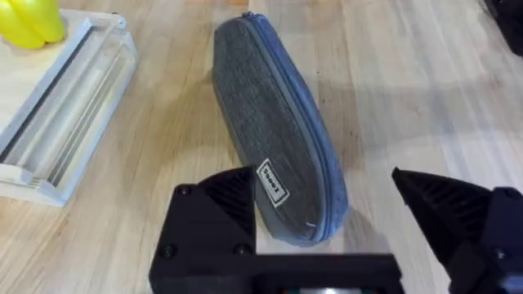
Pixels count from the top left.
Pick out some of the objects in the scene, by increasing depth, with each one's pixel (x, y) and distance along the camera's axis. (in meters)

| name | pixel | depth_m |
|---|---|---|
| gray pencil case | [276, 126] | 0.223 |
| yellow bell pepper | [25, 24] | 0.245 |

